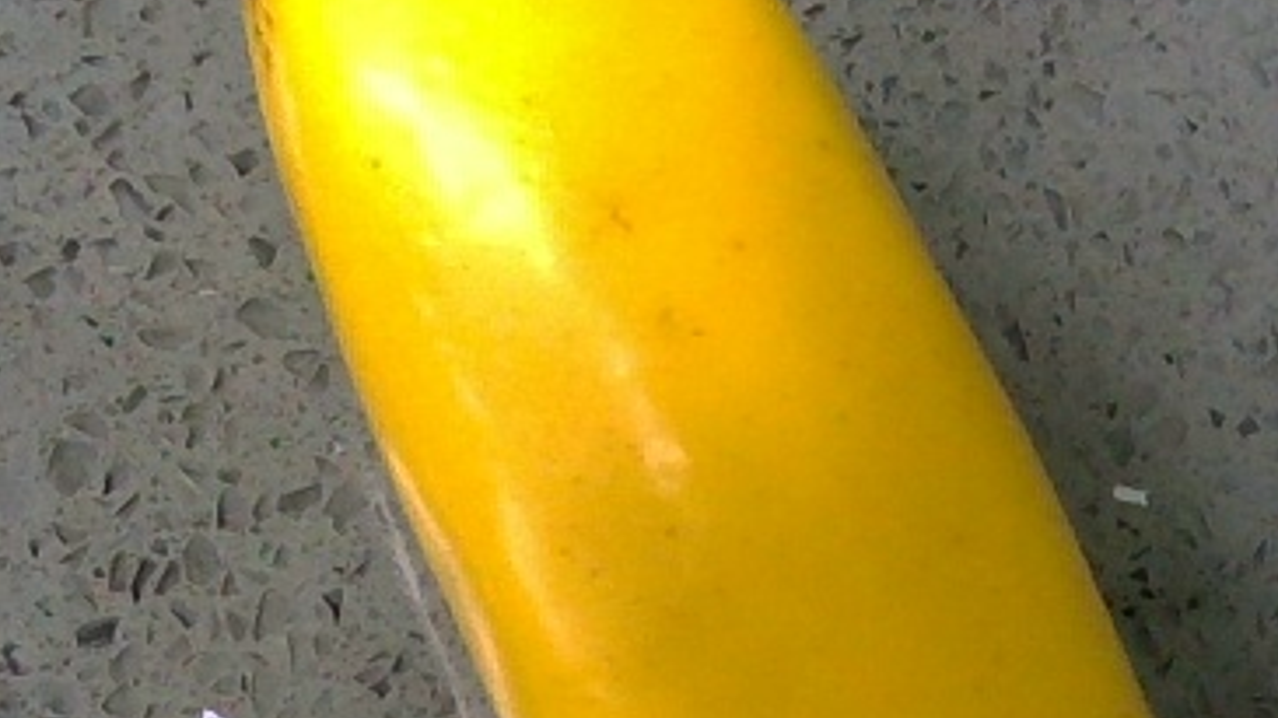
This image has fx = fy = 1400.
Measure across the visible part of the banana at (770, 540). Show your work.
Physical size ≈ 3.6 cm
Endpoints: (470, 647), (1031, 448)
Size in pixels = √((1031 - 470)² + (647 - 448)²) = 595 px
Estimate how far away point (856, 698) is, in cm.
7.5
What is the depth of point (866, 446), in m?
0.08
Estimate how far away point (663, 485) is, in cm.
7.6
